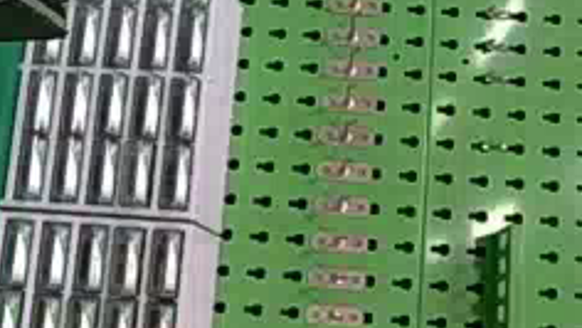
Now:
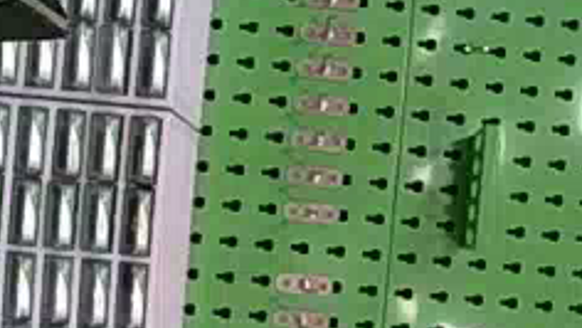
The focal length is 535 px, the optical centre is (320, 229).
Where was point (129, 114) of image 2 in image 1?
[152, 227]
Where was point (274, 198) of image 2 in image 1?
[297, 301]
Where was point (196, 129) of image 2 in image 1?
[217, 234]
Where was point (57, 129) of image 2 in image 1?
[80, 244]
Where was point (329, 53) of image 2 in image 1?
[348, 155]
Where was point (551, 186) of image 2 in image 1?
[580, 281]
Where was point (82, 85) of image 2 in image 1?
[106, 199]
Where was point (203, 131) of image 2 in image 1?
[224, 236]
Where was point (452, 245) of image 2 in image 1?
out of view
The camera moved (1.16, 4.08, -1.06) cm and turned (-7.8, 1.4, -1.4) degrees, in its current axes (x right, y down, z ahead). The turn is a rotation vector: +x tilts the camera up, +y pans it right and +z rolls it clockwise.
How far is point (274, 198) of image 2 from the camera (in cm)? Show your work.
Same point in image 1: (297, 301)
Lens distortion: small
With the camera's turn undone = (297, 301) rotated by (7.8, -1.4, 1.4) degrees = (283, 227)
Shift in y = 227 - 198 = 29 px
Pixels from centre = 227 - 229 = -2 px
Depth = (focal length * move down - pixels from centre * move ahead) / shift = (535 * 4.08 - (-2) * (-1.06)) / 29 = (2182.8 - 2.12) / 29 = 2180.68 / 29 = 75.2 cm
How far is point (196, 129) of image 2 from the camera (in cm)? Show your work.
Same point in image 1: (217, 234)
Lens distortion: small
With the camera's turn undone = (217, 234) rotated by (7.8, -1.4, 1.4) degrees = (203, 158)
Shift in y = 158 - 129 = 29 px
Pixels from centre = 158 - 229 = -71 px
Depth = (focal length * move down - pixels from centre * move ahead) / shift = (535 * 4.08 - (-71) * (-1.06)) / 29 = (2182.8 - 75.26) / 29 = 2107.54 / 29 = 72.7 cm
